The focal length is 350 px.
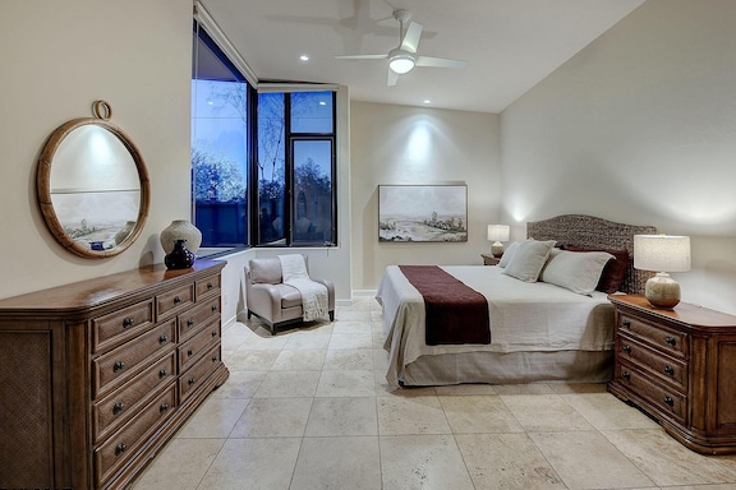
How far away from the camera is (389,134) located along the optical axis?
600 cm

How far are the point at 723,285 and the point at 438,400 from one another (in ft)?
6.75

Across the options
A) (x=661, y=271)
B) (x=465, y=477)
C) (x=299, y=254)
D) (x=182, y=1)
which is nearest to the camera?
(x=465, y=477)

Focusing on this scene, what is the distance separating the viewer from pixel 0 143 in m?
1.56

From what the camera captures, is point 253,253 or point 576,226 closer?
point 576,226

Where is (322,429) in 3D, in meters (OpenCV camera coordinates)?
(-0.29, 1.19, 2.26)

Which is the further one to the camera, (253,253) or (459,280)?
(253,253)

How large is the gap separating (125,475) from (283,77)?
4.85 m

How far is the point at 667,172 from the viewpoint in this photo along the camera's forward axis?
9.15ft

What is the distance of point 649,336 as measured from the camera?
2.36 m

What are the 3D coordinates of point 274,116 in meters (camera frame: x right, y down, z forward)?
(-1.41, -1.93, 5.32)

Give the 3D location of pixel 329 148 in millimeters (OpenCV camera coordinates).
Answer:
(-591, -1467, 5383)

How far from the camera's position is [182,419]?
7.42 ft

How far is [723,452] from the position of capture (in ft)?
6.51

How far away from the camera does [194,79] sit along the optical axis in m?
3.61

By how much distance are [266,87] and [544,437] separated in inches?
209

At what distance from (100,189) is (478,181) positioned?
5397 millimetres

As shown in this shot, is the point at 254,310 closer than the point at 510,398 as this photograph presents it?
No

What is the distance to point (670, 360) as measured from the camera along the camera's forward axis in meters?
2.20

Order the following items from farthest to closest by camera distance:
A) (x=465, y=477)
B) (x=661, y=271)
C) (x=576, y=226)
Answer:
1. (x=576, y=226)
2. (x=661, y=271)
3. (x=465, y=477)

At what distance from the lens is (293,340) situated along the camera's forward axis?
3.95 meters

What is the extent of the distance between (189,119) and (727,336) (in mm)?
4239

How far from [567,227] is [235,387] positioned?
12.6ft
